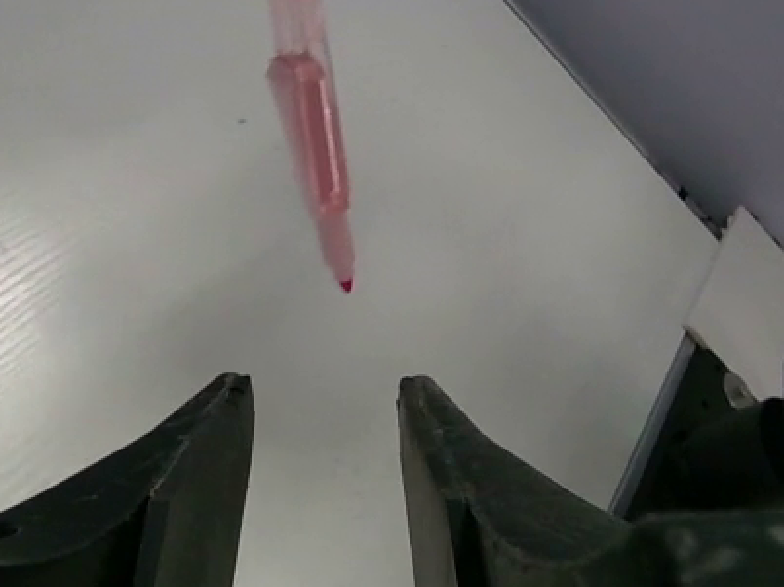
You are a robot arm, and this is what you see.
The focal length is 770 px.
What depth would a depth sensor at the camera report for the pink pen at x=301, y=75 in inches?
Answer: The camera sees the pink pen at x=301, y=75 at a depth of 8.2 inches.
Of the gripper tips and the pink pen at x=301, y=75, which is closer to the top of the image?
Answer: The pink pen at x=301, y=75 is closer to the top edge than the gripper tips.
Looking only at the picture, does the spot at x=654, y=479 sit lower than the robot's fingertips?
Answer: Yes.
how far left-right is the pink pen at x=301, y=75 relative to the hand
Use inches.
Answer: Measured left/right from the fingertips, the pink pen at x=301, y=75 sits 0.3 inches to the left.
